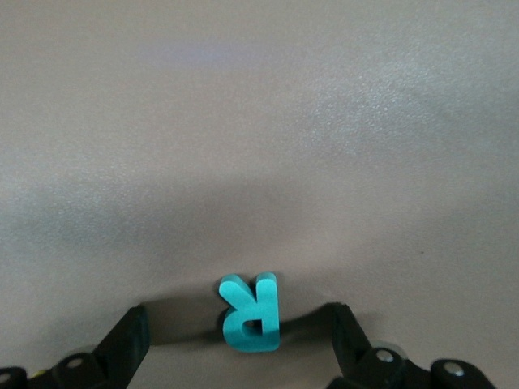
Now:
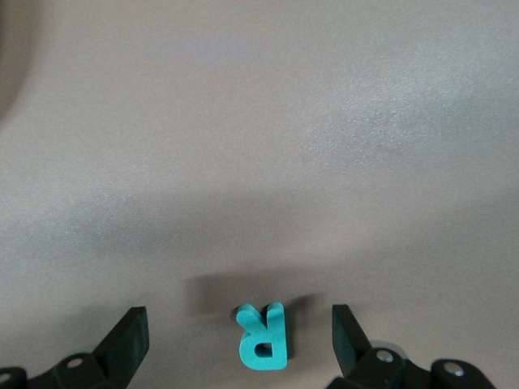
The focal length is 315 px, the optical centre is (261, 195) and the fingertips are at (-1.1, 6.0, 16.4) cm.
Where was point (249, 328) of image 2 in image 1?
[236, 302]
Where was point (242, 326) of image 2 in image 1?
[226, 299]
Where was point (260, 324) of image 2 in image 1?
[248, 297]
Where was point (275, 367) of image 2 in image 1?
[265, 348]
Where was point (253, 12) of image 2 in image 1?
out of view
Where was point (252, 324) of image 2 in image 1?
[239, 297]
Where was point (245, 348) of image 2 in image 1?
[230, 326]
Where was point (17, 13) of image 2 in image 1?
out of view
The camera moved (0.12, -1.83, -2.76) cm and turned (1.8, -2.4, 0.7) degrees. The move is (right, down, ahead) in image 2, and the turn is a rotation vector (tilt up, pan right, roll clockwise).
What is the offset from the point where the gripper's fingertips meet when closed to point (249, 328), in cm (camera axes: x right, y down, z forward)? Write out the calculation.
In image 1: (236, 302)
Lens distortion: small
With the camera's turn undone = (236, 302) rotated by (-1.8, 2.4, -0.7) degrees = (250, 313)
Parallax in y = 313 - 328 = -15 px
Pixels from centre = 313 - 195 = 118 px
Depth = (focal length * move down - pixels from centre * move ahead) / parallax = (315 * (-1.83) - 118 * (-2.76)) / (-15) = (-576.45 - (-325.68)) / (-15) = -250.77 / (-15) = 16.7 cm
Right of the camera = (x - centre x) * depth / focal length = (249 - 261) * 16.7 / 315 = -0.6 cm
Down from the camera = (y - centre y) * depth / focal length = (328 - 195) * 16.7 / 315 = 7.1 cm
From the fingertips = (right, down, depth) - fingertips = (-0.6, 7.1, 16.7) - (-1.1, 6.0, 16.4) = (0.5, 1.1, 0.3) cm
Would closing now pinch that exact spot? maybe
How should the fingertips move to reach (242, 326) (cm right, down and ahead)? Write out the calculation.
In image 1: (226, 299)
Lens distortion: small
With the camera's turn undone = (226, 299) rotated by (-1.8, 2.4, -0.7) degrees = (240, 310)
Parallax in y = 310 - 326 = -16 px
Pixels from centre = 310 - 195 = 115 px
Depth = (focal length * move down - pixels from centre * move ahead) / parallax = (315 * (-1.83) - 115 * (-2.76)) / (-16) = (-576.45 - (-317.4)) / (-16) = -259.05 / (-16) = 16.2 cm
Right of the camera = (x - centre x) * depth / focal length = (242 - 261) * 16.2 / 315 = -1.0 cm
Down from the camera = (y - centre y) * depth / focal length = (326 - 195) * 16.2 / 315 = 6.7 cm
From the fingertips = (right, down, depth) - fingertips = (-1.0, 6.7, 16.2) - (-1.1, 6.0, 16.4) = (0.1, 0.7, -0.2) cm
Would closing now pinch that exact spot? yes
